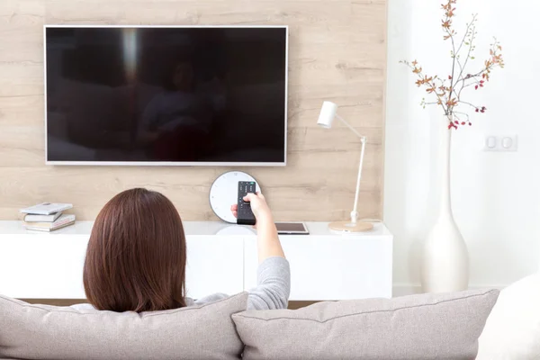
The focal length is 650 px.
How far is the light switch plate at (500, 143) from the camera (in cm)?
378.5
